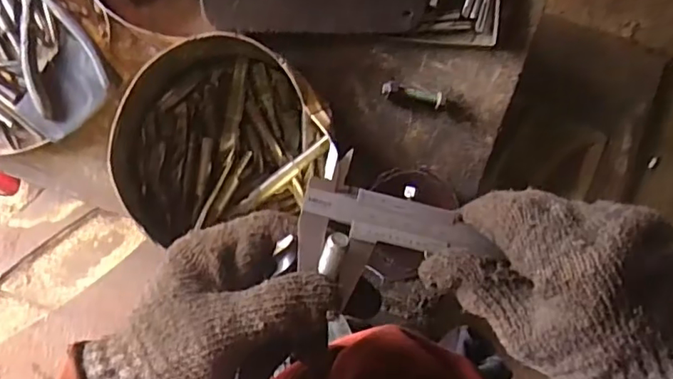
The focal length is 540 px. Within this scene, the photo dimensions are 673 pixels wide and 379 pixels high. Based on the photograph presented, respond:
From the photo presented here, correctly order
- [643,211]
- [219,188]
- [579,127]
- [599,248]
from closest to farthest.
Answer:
[599,248]
[643,211]
[219,188]
[579,127]

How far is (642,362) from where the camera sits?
255 millimetres

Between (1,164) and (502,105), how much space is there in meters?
0.485

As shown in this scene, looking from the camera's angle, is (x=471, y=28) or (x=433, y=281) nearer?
(x=433, y=281)

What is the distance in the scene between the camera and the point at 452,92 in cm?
53.7

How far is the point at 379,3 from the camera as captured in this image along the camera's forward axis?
506 mm

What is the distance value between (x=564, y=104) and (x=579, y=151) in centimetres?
11.1

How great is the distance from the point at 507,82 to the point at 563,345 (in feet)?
1.106

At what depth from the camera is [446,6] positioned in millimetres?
526

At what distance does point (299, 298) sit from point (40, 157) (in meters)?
0.363

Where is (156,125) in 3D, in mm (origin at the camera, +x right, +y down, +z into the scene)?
(-167, -60, 502)

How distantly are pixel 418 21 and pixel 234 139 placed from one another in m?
0.207

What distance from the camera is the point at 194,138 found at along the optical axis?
499 millimetres

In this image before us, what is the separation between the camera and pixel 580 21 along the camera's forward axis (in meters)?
1.169

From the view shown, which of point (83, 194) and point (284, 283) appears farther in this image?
point (83, 194)

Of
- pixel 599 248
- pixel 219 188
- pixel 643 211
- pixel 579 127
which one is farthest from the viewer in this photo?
pixel 579 127

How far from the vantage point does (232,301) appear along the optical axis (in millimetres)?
274

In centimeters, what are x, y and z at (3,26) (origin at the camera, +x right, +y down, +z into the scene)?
(-30.2, -14.9, 49.2)

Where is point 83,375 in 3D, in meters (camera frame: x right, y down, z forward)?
(-0.124, 0.091, 0.265)

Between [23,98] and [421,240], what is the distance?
401 mm

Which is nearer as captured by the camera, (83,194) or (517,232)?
(517,232)

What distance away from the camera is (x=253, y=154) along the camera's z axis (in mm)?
507

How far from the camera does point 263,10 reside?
1.559ft
